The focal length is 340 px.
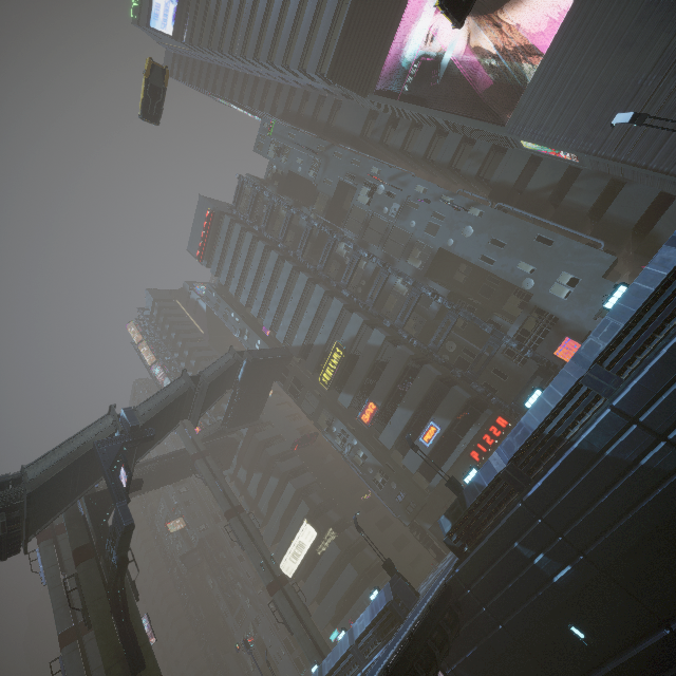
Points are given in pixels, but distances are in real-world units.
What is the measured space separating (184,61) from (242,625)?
102287 millimetres

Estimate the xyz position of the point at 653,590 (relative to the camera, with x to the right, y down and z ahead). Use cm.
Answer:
(1231, 988, 1320)

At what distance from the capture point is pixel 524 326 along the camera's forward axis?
27625mm

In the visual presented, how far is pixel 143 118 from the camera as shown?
27953 millimetres

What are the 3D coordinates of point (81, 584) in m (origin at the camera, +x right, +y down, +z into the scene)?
(-15.45, 14.88, 20.39)

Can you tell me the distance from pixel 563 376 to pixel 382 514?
1532 inches

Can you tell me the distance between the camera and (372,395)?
33.0m

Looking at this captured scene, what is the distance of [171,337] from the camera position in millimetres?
66000

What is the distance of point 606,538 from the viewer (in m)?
13.9

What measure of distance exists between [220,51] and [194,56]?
18.9 meters

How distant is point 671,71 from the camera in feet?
64.8

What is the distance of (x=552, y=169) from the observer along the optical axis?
2627 centimetres

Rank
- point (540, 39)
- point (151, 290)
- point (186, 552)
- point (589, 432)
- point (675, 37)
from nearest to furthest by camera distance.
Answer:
point (589, 432), point (675, 37), point (186, 552), point (151, 290), point (540, 39)

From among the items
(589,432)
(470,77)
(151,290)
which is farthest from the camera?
(151,290)

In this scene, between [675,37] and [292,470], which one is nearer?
[675,37]

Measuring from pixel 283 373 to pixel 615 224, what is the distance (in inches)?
1409

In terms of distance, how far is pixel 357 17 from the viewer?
30.8 meters

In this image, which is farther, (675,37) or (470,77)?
(470,77)

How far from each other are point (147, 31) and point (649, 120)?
232 feet

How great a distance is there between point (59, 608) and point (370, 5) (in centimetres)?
5724

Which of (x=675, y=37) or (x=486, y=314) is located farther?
(x=486, y=314)

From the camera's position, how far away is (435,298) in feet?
97.8

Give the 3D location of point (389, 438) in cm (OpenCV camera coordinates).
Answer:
(485, 955, 3198)
